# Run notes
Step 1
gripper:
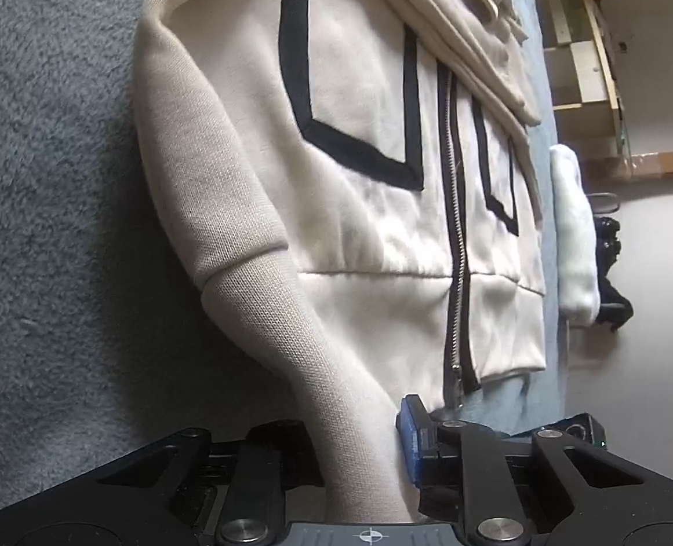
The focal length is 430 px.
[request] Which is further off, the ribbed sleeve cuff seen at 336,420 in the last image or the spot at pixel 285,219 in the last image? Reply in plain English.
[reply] Looks like the spot at pixel 285,219 in the last image.
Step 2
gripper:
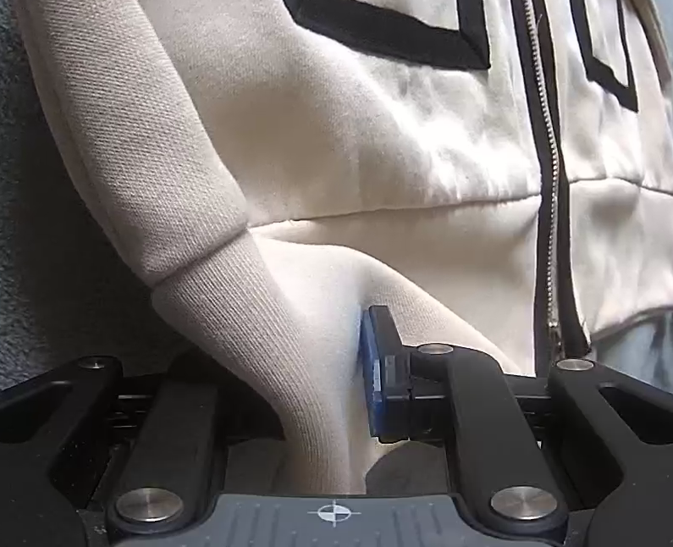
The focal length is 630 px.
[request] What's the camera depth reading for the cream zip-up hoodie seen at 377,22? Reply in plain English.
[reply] Close to 181 millimeters.
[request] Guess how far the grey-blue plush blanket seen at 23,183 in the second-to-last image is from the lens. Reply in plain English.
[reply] The grey-blue plush blanket seen at 23,183 in the second-to-last image sits about 90 millimeters away.
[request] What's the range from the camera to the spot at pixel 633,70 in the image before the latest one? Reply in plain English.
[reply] Maybe 1512 millimeters.
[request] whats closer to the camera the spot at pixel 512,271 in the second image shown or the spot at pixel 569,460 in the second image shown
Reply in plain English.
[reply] It looks like the spot at pixel 569,460 in the second image shown is nearer.
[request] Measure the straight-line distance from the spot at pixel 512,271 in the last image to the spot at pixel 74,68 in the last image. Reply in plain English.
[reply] approx 202 millimeters
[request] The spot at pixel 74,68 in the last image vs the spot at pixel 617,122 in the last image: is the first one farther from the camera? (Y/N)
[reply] N
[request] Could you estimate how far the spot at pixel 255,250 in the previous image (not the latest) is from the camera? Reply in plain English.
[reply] 96 millimeters.
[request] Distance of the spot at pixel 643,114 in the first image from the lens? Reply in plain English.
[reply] Roughly 1492 millimeters.
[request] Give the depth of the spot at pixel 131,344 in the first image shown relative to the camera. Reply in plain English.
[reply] I'd say 117 millimeters.
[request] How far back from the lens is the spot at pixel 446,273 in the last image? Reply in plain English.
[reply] It's about 211 millimeters away.
